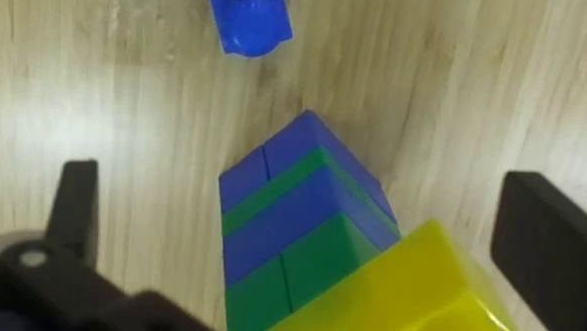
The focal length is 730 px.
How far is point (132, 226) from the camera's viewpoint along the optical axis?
41.4 cm

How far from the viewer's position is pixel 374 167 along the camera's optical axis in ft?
1.34

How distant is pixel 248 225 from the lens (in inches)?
13.57

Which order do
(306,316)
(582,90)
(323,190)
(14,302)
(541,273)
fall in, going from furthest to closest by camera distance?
(582,90), (323,190), (306,316), (541,273), (14,302)

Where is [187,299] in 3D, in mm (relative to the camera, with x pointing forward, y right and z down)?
(443, -64, 80)

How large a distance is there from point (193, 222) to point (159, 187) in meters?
0.03

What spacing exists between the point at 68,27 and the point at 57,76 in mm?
28

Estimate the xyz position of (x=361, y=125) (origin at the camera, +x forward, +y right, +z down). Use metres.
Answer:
(0.396, 0.034, -0.021)

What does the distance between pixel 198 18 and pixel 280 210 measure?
103 mm

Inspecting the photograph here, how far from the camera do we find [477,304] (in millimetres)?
237

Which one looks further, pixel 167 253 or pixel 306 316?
pixel 167 253

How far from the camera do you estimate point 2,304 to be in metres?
0.11

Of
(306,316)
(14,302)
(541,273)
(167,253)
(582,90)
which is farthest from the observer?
(167,253)

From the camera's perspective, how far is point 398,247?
10.62 inches

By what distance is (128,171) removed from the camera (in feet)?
1.30

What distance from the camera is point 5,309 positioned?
0.351 ft

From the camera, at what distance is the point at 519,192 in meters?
0.16

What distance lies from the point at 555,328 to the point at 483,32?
0.25 metres

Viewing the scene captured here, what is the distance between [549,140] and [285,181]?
14.8cm

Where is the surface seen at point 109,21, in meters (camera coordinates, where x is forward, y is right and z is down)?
(0.353, -0.091, -0.071)

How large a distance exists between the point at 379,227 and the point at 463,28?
4.36 inches

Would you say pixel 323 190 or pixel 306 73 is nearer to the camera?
pixel 323 190

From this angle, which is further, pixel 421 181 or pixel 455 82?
pixel 421 181
